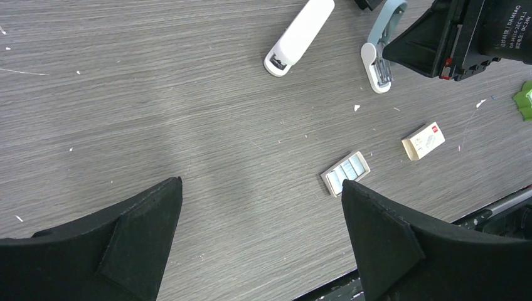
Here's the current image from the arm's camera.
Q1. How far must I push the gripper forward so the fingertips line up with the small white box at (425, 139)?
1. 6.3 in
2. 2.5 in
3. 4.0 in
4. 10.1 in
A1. 1.

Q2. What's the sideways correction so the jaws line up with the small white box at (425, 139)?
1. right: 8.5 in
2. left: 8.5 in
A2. 1.

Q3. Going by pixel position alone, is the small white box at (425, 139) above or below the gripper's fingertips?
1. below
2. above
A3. 2.

